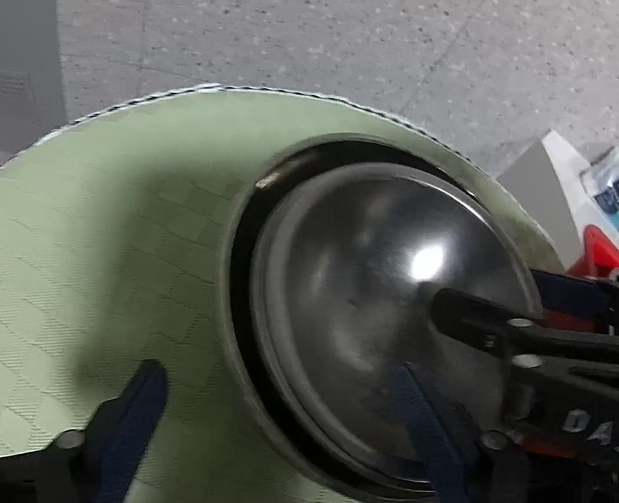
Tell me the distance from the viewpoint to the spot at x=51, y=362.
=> 0.122 meters
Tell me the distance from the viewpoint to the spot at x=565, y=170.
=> 0.719 meters
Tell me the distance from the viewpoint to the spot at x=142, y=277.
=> 0.157 meters
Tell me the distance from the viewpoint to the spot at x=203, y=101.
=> 0.220 meters
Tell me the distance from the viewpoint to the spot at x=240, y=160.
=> 0.209 meters
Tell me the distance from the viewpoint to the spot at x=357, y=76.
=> 0.714 meters
